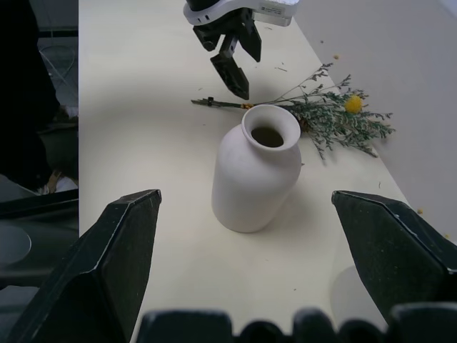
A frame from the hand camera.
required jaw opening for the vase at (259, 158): 7.4 centimeters
